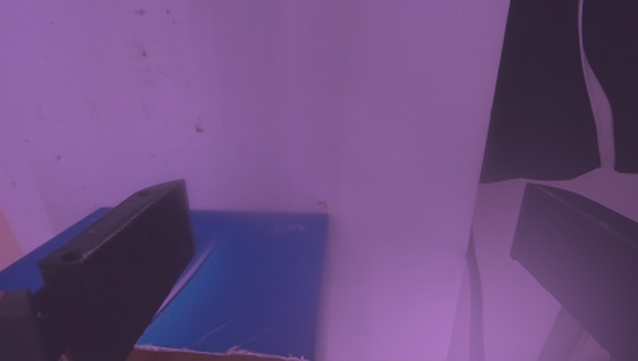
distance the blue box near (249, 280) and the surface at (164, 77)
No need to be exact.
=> Around 189 mm.
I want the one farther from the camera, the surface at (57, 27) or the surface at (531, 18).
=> The surface at (531, 18).
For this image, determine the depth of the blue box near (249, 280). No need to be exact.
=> Around 239 mm.
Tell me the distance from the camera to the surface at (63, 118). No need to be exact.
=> Around 308 mm.
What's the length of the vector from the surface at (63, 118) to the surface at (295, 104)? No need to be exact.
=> Around 225 mm.
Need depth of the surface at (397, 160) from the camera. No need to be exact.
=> Around 296 mm.
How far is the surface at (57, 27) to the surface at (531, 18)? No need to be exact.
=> Around 434 mm.
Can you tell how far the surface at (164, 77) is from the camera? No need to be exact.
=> Around 284 mm.
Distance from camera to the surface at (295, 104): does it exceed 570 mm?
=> Nope.
